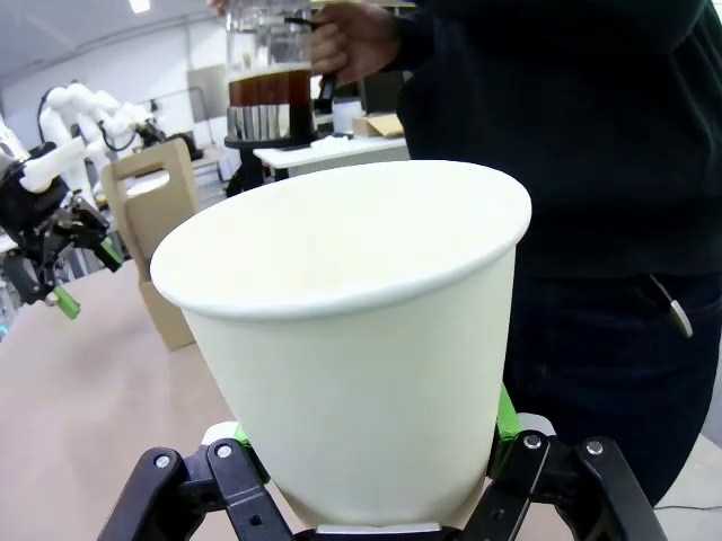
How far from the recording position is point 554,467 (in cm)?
8.6

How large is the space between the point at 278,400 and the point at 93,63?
259.97 inches

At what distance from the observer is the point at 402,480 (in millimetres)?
80

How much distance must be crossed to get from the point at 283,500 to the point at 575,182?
0.949 ft

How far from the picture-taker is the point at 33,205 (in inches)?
12.93

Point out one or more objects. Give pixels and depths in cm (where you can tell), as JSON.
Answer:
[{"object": "brown cardboard carrier", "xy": [152, 214], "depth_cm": 46.6}, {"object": "empty white paper cup", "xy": [350, 338]}, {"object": "clear glass pitcher", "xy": [269, 90]}]

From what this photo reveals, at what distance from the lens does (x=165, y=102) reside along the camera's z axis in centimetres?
512.6

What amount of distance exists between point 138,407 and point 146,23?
239.51 inches

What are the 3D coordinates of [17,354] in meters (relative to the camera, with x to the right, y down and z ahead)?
(-0.547, 0.118, 0.481)

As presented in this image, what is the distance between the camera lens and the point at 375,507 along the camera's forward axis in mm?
85

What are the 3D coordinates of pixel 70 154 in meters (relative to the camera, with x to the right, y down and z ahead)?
(-0.285, -0.123, 0.318)

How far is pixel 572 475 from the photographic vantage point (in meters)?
0.083

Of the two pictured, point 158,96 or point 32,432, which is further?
point 158,96

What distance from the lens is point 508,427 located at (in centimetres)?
10.4

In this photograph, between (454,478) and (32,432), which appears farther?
(32,432)

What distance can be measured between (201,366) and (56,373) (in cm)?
23.3

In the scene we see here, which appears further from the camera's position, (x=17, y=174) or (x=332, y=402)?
(x=17, y=174)

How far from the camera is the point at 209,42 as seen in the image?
5.071 metres
